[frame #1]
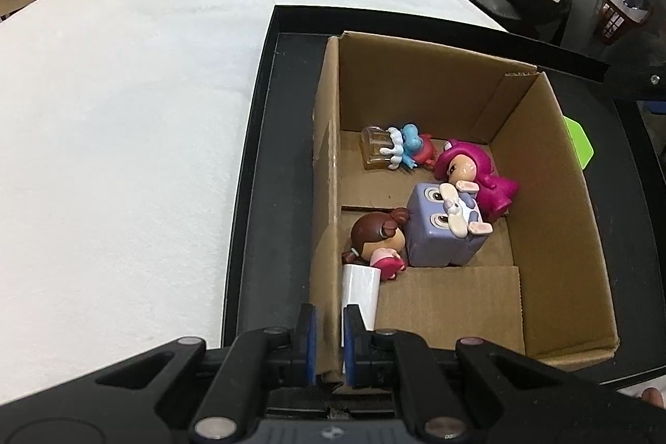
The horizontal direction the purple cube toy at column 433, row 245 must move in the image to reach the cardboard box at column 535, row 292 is right.
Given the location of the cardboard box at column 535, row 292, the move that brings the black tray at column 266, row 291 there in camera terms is 17.9 centimetres right, 0.2 centimetres down and 2.0 centimetres back.
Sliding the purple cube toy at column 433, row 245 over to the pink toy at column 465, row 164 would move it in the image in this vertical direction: up.
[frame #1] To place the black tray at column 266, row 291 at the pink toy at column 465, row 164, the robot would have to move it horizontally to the right in the image.
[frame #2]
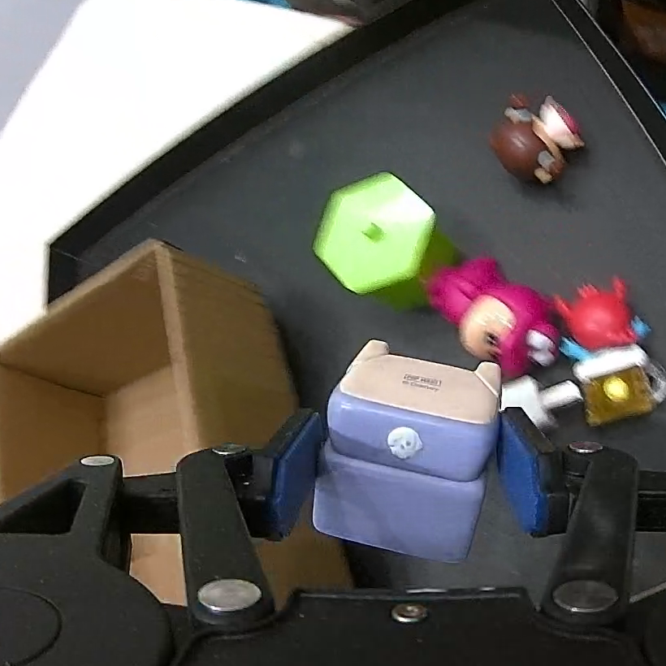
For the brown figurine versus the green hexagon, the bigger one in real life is the green hexagon.
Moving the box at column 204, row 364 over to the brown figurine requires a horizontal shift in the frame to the right.
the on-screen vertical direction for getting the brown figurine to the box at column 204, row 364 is down
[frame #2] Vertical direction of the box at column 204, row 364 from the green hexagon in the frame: down
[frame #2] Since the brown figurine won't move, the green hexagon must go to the right in the image to meet it.
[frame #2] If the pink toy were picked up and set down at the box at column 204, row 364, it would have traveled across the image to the left.
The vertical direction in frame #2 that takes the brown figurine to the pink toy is down.
